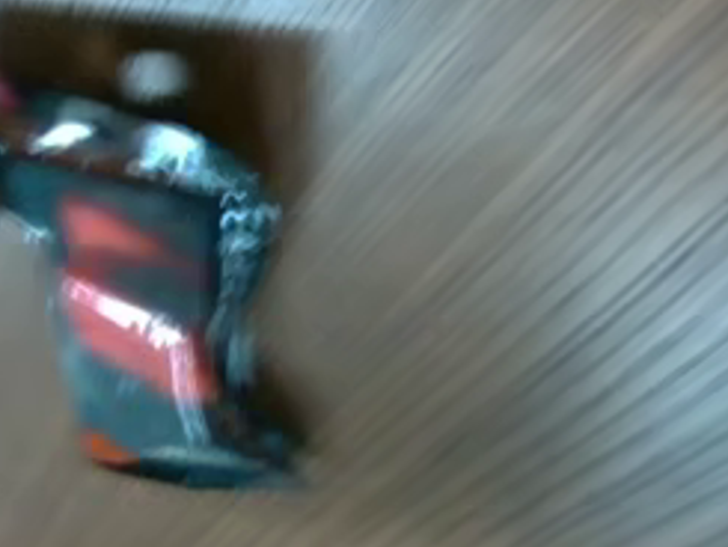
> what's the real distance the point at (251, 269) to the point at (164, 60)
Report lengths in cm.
About 5.5 cm, straight-line.
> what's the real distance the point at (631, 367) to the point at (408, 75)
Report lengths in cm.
About 9.3 cm, straight-line.
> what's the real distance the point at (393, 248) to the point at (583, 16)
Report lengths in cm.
About 7.7 cm, straight-line.
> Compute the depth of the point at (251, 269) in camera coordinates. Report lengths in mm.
Somewhere near 247 mm.
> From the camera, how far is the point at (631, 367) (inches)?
9.3 in.
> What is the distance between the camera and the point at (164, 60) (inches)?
Close to 8.7 in.
